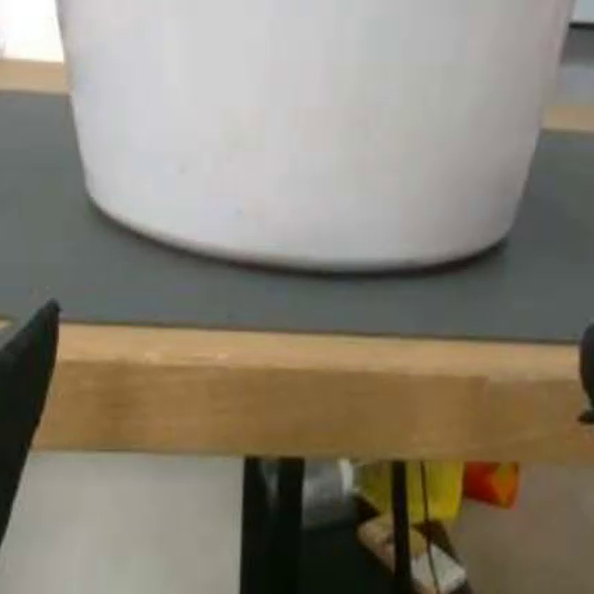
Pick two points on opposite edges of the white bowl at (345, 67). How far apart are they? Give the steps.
Physical span ≈ 18.1 cm
Edge pixels: (62, 34), (549, 92)
Span in the image = √((549 - 62)² + (92 - 34)²) = 490 px
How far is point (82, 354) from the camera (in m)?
0.189
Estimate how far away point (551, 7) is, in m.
0.237
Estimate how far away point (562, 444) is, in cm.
20.3
